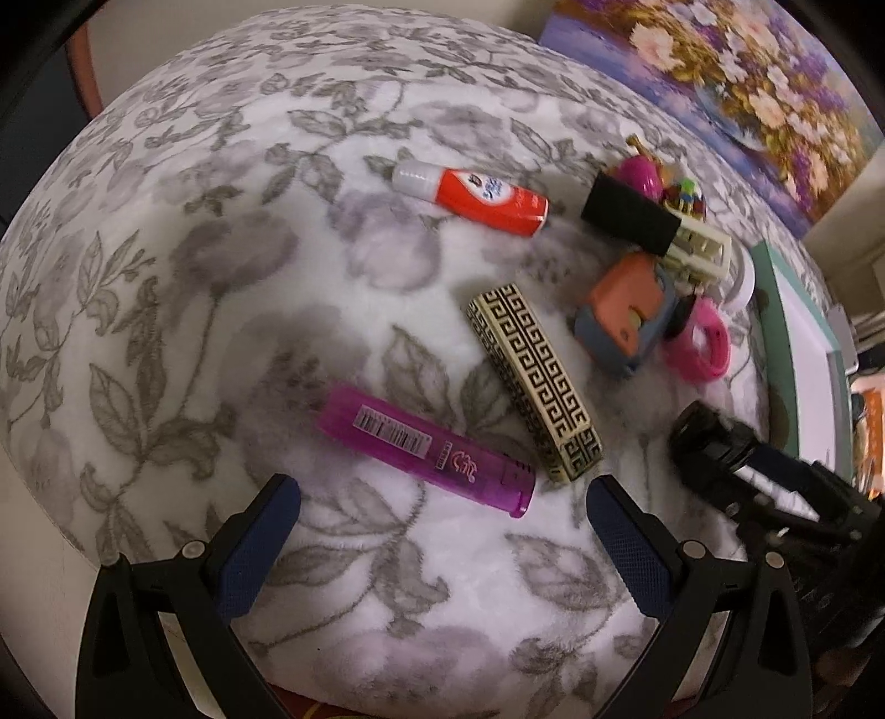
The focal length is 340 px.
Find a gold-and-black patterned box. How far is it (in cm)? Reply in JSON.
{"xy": [502, 318], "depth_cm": 12.5}
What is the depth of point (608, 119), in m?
0.213
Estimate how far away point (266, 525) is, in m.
0.081
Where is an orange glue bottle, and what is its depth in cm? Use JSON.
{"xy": [496, 203], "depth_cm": 13.9}
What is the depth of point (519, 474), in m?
0.116
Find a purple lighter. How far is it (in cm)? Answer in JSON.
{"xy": [370, 425], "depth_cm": 11.0}
